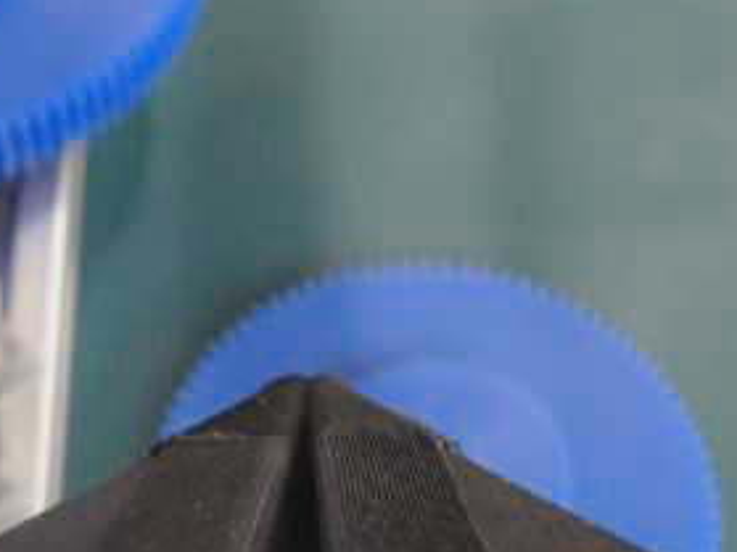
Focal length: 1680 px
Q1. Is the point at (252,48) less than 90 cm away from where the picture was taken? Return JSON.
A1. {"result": true}

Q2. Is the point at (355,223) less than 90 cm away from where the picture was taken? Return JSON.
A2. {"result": true}

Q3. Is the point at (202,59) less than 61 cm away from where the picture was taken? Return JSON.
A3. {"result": true}

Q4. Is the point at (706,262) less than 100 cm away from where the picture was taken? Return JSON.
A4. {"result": true}

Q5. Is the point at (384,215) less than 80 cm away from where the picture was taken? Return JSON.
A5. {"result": true}

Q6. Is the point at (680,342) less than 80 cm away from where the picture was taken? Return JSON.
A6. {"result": true}

